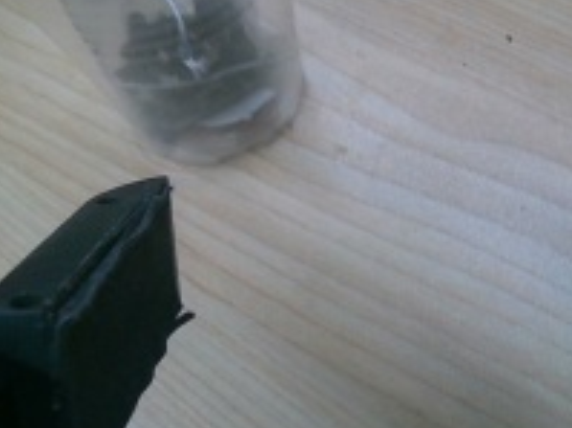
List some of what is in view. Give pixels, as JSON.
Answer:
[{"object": "plastic cup", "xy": [182, 35]}]

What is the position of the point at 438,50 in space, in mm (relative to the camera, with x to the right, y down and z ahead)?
(44, -47, 172)

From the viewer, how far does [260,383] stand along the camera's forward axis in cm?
14.4

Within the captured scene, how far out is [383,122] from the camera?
6.51 inches

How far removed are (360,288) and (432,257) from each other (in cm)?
1.9

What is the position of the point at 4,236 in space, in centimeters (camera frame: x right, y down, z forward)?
(-7.1, 0.5, 17.0)

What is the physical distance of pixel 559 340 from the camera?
5.33 inches

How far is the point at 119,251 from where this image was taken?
0.258ft

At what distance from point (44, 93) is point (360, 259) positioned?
4.17 inches

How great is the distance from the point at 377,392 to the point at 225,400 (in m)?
0.03

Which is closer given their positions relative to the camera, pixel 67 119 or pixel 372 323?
pixel 372 323

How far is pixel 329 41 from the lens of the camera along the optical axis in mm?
179

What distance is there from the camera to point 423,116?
0.539 ft

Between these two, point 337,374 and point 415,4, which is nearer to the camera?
point 337,374

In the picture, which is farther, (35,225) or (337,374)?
(35,225)

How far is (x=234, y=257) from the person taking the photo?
15.7 centimetres

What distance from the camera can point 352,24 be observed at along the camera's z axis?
0.18 metres

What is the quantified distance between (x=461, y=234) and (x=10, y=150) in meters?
0.12
